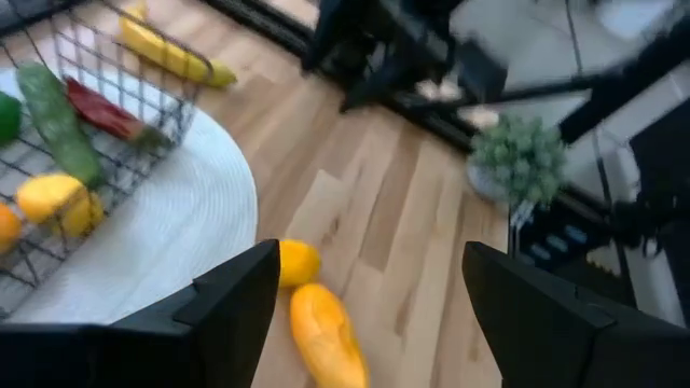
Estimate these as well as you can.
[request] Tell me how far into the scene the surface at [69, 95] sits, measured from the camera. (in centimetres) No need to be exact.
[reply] Approx. 38 centimetres
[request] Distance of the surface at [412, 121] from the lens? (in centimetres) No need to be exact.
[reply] Approx. 62 centimetres
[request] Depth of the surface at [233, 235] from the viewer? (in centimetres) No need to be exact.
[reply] Approx. 39 centimetres
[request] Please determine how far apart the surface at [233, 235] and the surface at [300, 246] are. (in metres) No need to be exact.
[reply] Approx. 0.08 metres
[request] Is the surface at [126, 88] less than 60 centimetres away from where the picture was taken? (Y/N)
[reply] Y
